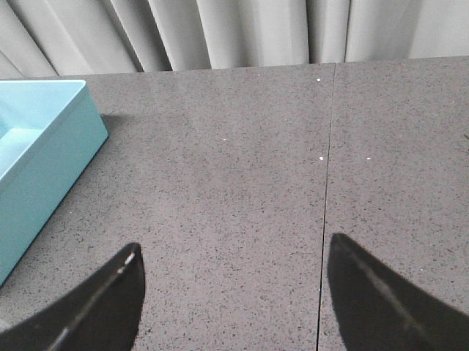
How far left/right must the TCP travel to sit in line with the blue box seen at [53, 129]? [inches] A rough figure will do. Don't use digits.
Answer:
left by nine inches
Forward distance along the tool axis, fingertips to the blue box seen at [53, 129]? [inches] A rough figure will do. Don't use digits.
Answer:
fourteen inches
